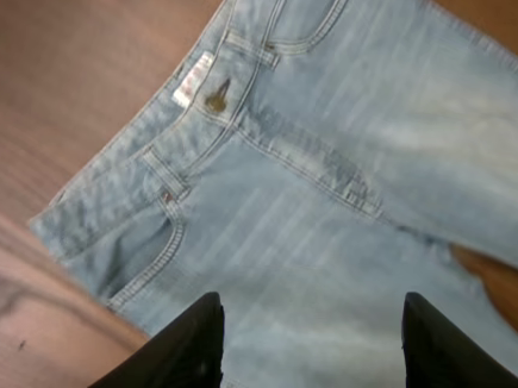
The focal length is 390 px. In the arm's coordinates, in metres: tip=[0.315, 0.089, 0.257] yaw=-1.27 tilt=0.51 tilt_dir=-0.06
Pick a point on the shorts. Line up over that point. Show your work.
Shorts: pixel (348, 139)
Going straight down, the gripper lands at: (257, 216)
Error right in the image ≈ 0.087 m
Error up in the image ≈ 0.075 m
Image right, in the arm's axes = (cos(yaw), sin(yaw)) = (cos(-1.27), sin(-1.27)) = (0.296, -0.955)
Image up, in the arm's axes = (-sin(yaw), cos(yaw)) = (0.955, 0.296)
Move = error right × image right + error up × image up = 0.087 × (0.296, -0.955) + 0.075 × (0.955, 0.296) = (0.097, -0.061) m
Goal = tip + move = (0.315, 0.089) + (0.097, -0.061) = (0.412, 0.028) m
Distance to move = √(0.097² + (-0.061)²) = 0.115 m
Lined up before moving (within 0.02 m)? 0.115 ≥ 0.02, so no
